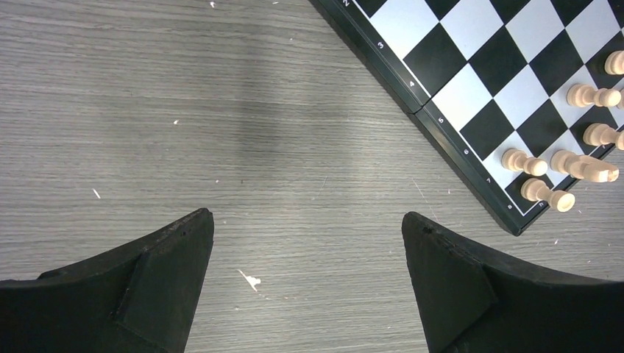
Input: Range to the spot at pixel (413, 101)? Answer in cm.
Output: approximately 20.5 cm
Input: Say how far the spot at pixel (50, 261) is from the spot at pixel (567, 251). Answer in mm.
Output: approximately 418 mm
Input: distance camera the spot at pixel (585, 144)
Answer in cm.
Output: approximately 23.8 cm
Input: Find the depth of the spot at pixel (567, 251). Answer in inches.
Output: approximately 11.4 in
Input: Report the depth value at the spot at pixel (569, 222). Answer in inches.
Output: approximately 11.0 in
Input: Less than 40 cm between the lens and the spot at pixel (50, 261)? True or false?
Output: true
